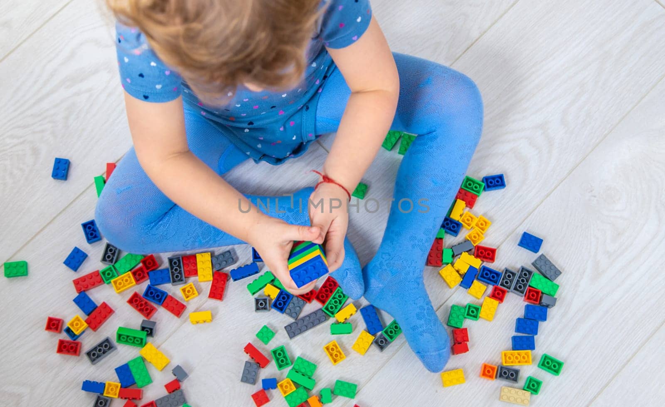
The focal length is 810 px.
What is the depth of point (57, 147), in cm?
94.9
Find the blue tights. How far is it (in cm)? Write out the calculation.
Location: (404, 232)
Opposite edges: (96, 218), (460, 181)
Size in the image = sqrt((460 - 96)^2 + (218 - 181)^2) = 366 px
Real size: about 38.4 cm
Depth = focal length * real size / size in the image = 810 * 38.4 / 366 = 85.0 cm
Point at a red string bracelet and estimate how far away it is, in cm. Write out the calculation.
Location: (330, 182)
Opposite edges: (311, 170), (350, 194)
Size in the image = sqrt((350 - 311)^2 + (194 - 170)^2) = 46 px
Real size: about 4.3 cm
Depth = focal length * real size / size in the image = 810 * 4.3 / 46 = 75.7 cm
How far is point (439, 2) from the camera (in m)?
0.983
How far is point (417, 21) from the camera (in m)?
0.978
